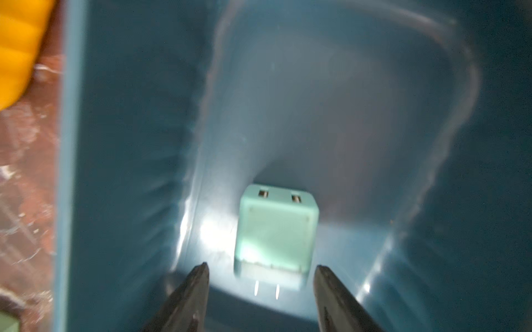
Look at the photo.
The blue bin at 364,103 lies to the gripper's right.
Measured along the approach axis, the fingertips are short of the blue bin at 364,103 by 44 mm.
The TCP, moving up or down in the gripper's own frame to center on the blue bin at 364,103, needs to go 72 mm up.
